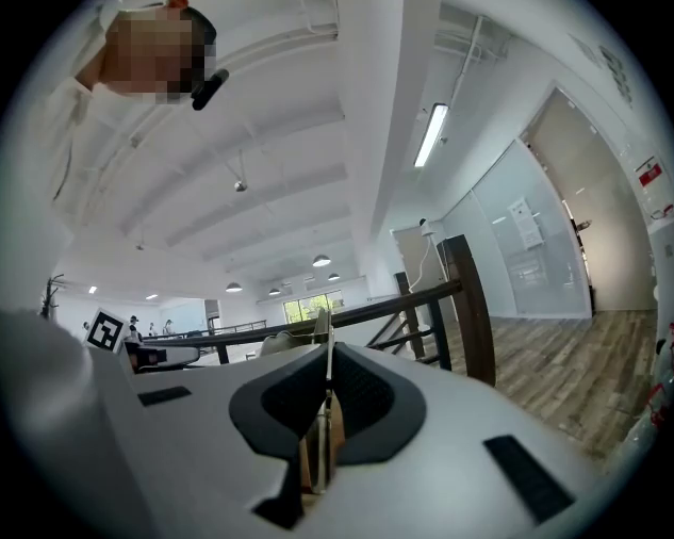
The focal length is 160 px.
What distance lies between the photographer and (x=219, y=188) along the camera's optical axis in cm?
273.5

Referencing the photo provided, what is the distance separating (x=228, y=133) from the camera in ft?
5.62

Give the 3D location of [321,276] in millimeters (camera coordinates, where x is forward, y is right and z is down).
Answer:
(7042, -706, 307)

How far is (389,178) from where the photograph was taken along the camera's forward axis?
60.34 inches

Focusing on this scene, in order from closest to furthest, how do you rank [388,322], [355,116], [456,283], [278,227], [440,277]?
[456,283]
[355,116]
[388,322]
[440,277]
[278,227]

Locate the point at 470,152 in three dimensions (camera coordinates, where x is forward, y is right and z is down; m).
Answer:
(1.866, 2.268, -1.961)

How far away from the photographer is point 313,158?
2775 mm

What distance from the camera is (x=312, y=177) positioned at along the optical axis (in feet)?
10.73

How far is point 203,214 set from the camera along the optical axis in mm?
3245

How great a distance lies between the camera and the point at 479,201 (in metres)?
2.17

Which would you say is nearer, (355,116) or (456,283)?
(456,283)

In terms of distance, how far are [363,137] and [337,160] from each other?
1663mm

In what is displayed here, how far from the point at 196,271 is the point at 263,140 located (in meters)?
5.42

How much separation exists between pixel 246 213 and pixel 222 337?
364.3 cm

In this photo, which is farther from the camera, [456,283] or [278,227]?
[278,227]

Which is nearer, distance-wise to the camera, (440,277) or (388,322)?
(388,322)

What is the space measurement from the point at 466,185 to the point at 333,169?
2737 mm

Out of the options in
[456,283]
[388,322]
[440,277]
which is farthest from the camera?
[440,277]

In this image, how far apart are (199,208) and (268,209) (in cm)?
175.5

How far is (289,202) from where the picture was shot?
3.77 metres

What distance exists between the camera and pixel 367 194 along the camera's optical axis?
2.23 meters

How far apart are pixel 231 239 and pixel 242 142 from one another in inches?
126.64

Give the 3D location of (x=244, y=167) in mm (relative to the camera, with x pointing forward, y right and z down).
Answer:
(2468, -1756, -1916)
